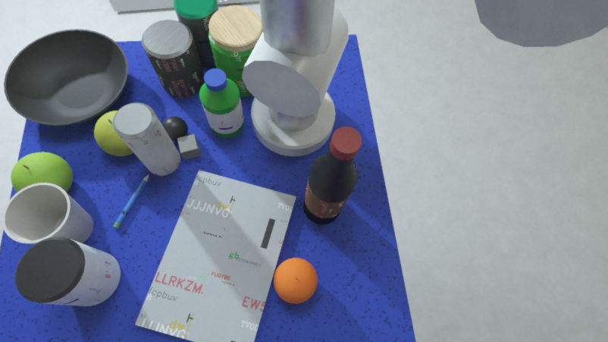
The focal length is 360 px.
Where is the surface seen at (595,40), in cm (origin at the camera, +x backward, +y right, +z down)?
(-166.5, 135.5, -60.6)

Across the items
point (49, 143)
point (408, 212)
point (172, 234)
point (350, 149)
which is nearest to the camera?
point (350, 149)

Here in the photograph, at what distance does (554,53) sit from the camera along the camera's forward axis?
161.9 centimetres

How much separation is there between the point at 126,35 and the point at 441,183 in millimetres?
1396

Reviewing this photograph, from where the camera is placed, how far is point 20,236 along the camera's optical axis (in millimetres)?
457

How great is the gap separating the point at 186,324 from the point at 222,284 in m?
0.07

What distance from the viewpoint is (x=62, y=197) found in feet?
1.65

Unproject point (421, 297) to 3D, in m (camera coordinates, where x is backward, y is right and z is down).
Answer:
(-1.182, 0.387, 0.417)

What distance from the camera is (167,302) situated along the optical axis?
1.635 feet

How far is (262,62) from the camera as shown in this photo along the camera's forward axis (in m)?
0.42

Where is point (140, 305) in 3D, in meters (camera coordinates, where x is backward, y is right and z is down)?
(-0.505, -0.227, 0.187)

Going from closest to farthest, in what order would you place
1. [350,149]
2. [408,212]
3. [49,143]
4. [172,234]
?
[350,149]
[172,234]
[49,143]
[408,212]

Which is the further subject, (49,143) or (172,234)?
(49,143)

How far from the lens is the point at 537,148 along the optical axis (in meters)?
1.43

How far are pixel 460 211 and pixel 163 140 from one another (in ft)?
3.69

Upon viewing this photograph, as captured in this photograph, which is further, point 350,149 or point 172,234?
point 172,234

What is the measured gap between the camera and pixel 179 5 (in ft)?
1.82

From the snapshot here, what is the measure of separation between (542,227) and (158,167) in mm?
1340

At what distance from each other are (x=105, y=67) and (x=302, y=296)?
51.5 centimetres

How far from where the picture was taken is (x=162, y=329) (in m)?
0.48

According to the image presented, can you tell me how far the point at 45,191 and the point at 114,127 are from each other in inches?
5.37

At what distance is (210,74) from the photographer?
506mm
